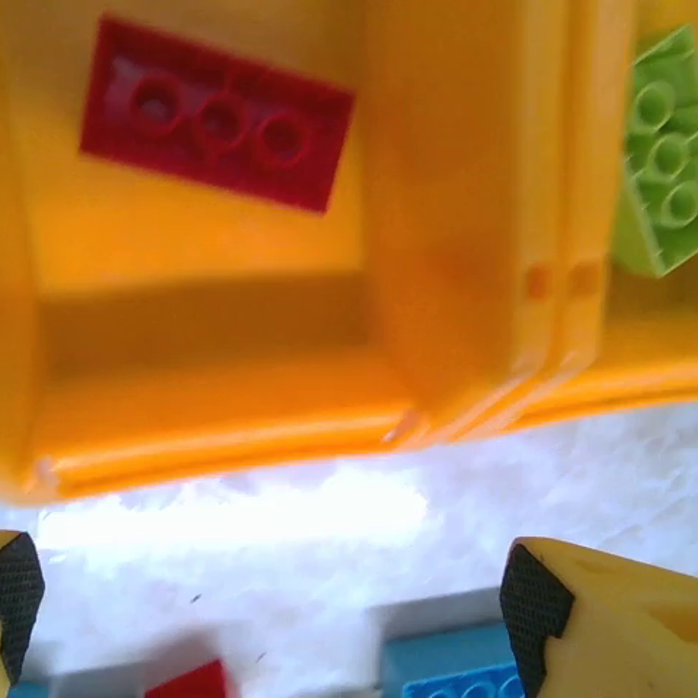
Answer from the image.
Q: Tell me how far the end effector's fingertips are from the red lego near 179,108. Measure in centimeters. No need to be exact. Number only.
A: 11
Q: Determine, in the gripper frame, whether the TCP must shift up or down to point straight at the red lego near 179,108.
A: up
